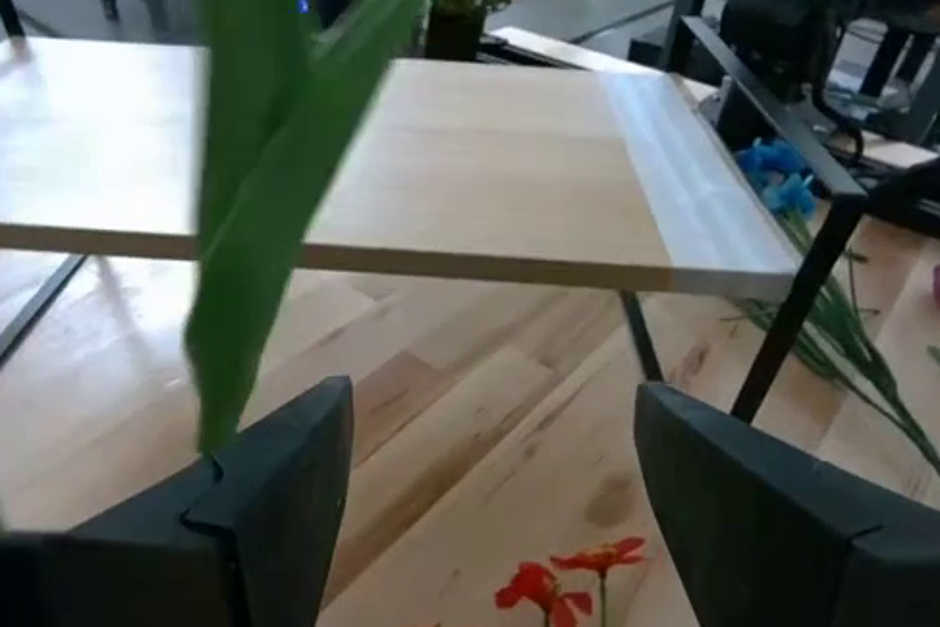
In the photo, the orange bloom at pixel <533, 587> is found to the right of the gripper.
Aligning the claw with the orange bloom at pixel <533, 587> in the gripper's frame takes 28 millimetres right and 154 millimetres down.
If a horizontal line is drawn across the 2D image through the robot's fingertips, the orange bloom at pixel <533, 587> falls below it.
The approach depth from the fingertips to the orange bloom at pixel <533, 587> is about 117 millimetres.
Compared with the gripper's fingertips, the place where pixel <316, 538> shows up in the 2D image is lower.
